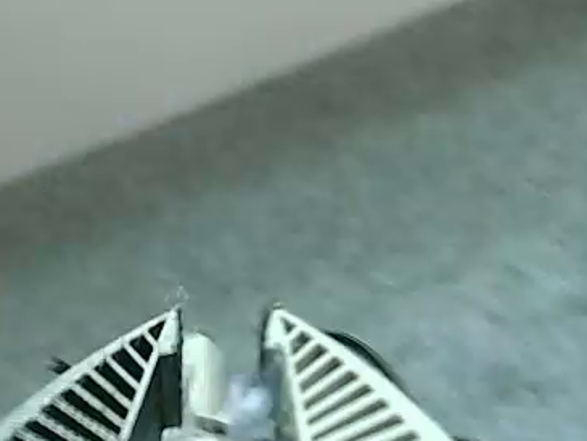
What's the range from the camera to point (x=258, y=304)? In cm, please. 36.7 centimeters.
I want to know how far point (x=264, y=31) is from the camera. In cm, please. 52.6 centimeters.
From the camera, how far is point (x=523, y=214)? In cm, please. 36.3 centimeters.
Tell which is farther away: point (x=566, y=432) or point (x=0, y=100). Point (x=0, y=100).
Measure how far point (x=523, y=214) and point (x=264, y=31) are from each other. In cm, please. 24.8 centimeters.
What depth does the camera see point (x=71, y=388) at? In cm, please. 10.4 centimeters.
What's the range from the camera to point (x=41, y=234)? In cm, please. 47.1 centimeters.
